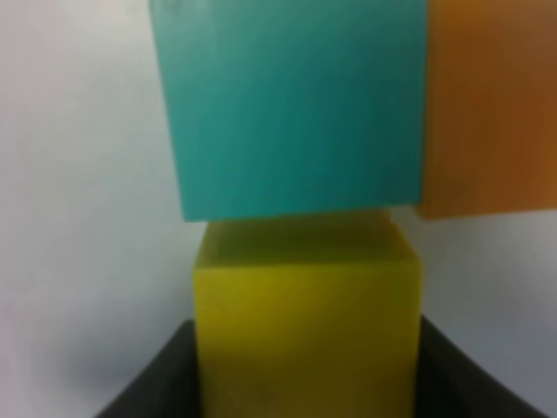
Judge whether point x=546, y=250 lies more than 9 cm away from the camera.
a: Yes
b: No
=> a
Point x=214, y=18 is how far from the camera?
a: 27.4 cm
b: 7.6 cm
c: 14.4 cm
=> b
how far away is point x=57, y=57 from the camera in this shot
a: 11.2 cm
b: 23.1 cm
=> a
